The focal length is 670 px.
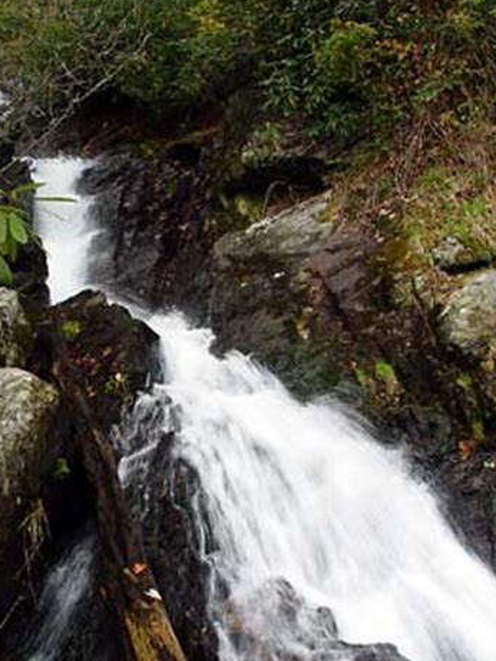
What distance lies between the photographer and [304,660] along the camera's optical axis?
11.5 feet

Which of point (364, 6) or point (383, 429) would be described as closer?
point (383, 429)

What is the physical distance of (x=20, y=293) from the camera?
21.8 ft

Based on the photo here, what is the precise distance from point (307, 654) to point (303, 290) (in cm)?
347

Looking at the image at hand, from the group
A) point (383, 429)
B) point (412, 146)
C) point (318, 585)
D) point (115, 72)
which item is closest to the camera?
point (318, 585)

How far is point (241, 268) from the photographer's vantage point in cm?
690

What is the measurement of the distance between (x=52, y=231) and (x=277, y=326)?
4.57 metres

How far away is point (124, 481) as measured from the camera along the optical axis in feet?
14.9

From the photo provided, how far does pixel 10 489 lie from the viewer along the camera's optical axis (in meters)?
3.69

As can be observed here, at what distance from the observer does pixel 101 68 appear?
909cm

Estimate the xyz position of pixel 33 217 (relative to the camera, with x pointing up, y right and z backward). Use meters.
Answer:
(1.56, -2.97, -9.27)

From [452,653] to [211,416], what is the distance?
2314 millimetres

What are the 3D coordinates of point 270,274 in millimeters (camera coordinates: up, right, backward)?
(545, 216, -6614)

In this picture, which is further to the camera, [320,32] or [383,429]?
[320,32]

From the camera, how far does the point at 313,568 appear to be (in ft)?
13.8

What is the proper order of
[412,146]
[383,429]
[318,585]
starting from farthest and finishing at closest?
[412,146], [383,429], [318,585]

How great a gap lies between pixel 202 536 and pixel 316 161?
16.0ft

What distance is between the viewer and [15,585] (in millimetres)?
3643

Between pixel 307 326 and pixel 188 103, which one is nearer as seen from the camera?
pixel 307 326

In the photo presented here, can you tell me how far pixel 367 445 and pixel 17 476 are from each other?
2.53m

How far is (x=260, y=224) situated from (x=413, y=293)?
2519 millimetres

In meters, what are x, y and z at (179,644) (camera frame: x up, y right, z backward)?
(-1.58, -0.34, -3.24)

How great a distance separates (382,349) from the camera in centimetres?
542
